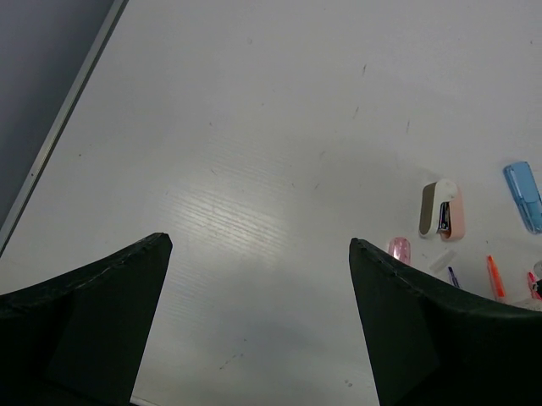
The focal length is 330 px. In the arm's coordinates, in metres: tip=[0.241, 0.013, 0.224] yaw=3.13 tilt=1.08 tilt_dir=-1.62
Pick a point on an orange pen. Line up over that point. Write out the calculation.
Orange pen: pixel (497, 287)
Going straight down, the gripper lands at: (249, 259)
Error right in the picture ≈ 0.276 m
Error up in the picture ≈ -0.028 m
Picture right, in the arm's axes = (cos(yaw), sin(yaw)) = (cos(3.13), sin(3.13)) = (-1.000, 0.012)
Picture up, in the arm's axes = (-sin(yaw), cos(yaw)) = (-0.012, -1.000)
Move = error right × picture right + error up × picture up = 0.276 × (-1.000, 0.012) + (-0.028) × (-0.012, -1.000) = (-0.276, 0.031) m
Target = tip + move = (0.241, 0.013) + (-0.276, 0.031) = (-0.035, 0.044) m
Distance to move = √((-0.276)² + 0.031²) = 0.278 m
Already lined up (within 0.02 m)? 0.278 ≥ 0.02, so no
